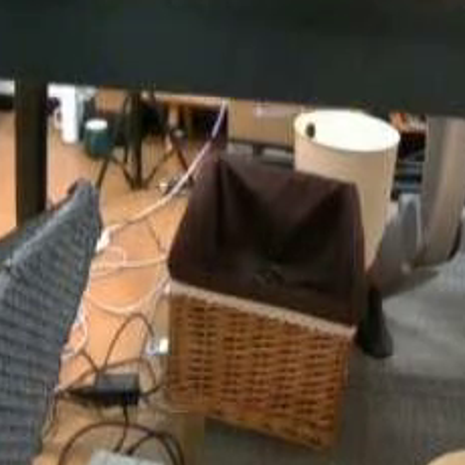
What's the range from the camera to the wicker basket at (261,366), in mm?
1082mm
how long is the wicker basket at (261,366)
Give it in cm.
28.3cm
